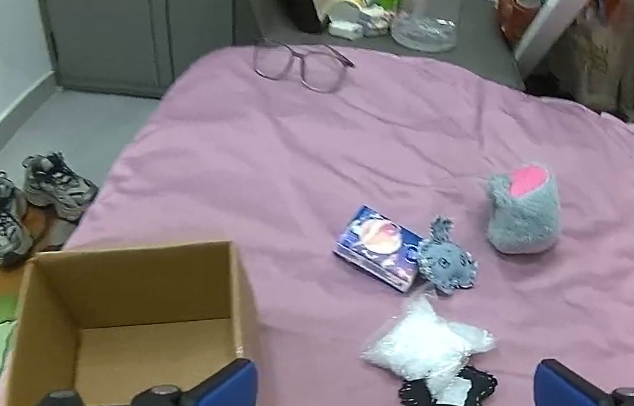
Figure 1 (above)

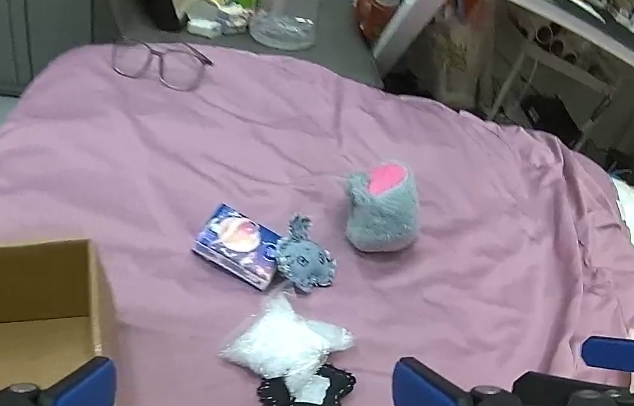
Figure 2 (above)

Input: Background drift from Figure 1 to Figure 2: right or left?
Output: Left.
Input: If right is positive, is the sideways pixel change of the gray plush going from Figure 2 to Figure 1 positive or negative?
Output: Positive.
